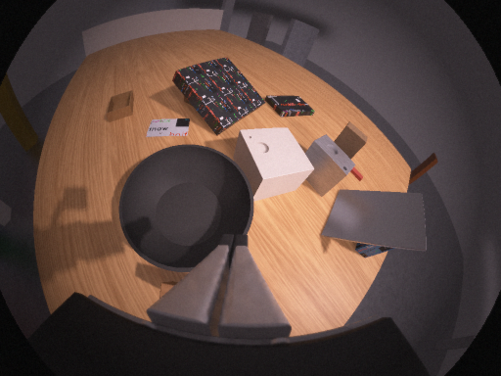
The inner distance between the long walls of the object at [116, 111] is 5.6 centimetres.
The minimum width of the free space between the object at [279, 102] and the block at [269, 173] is 13.0 centimetres.
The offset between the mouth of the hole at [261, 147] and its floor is 0.4 centimetres.
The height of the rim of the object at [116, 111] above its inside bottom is 2.4 centimetres.
